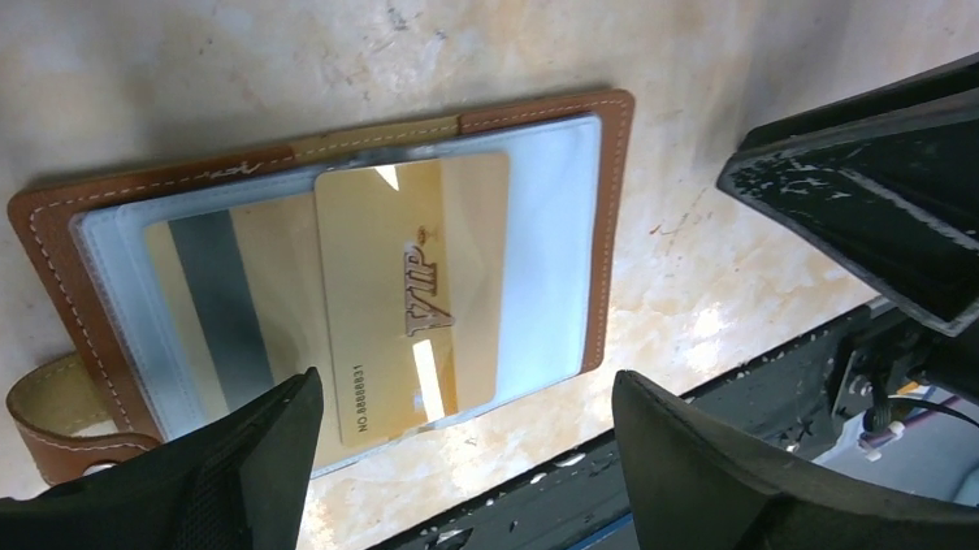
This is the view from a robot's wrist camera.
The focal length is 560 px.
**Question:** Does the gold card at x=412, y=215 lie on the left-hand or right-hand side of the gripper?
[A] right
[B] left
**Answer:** B

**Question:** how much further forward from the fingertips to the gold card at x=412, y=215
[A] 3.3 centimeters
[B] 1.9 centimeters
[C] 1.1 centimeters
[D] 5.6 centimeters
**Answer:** A

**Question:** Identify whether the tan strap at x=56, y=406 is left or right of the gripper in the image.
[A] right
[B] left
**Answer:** B

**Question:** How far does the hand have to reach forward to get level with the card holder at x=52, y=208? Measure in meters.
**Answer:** 0.008 meters

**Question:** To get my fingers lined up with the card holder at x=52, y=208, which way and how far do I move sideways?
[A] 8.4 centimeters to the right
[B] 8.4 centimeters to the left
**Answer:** B

